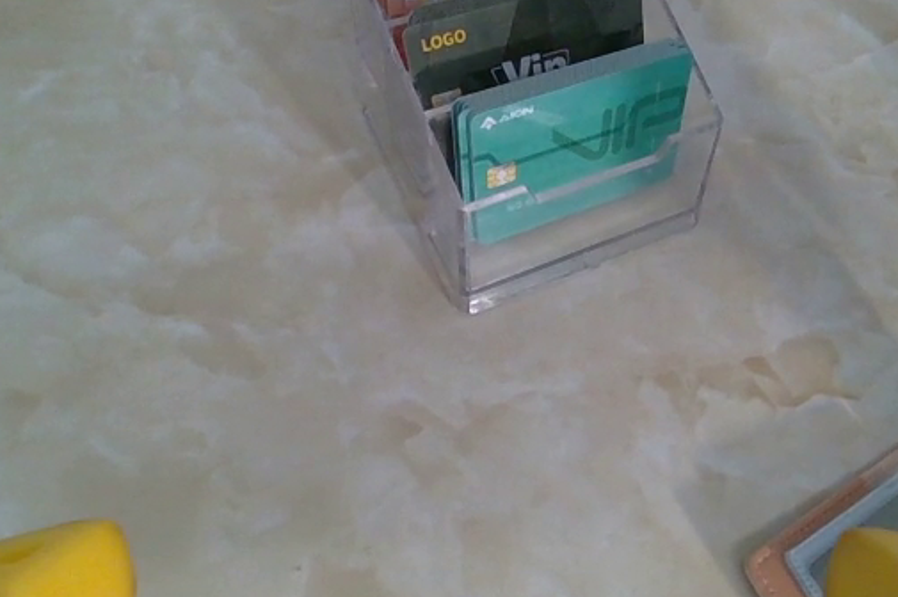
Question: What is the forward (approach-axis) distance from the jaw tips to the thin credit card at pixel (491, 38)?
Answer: 0.177 metres

